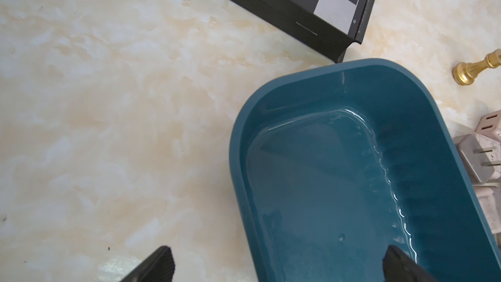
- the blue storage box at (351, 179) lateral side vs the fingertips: right
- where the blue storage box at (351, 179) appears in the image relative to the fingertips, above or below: above
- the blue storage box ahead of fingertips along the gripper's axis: 0.101 m
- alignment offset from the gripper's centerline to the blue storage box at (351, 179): right by 0.067 m / down by 0.036 m
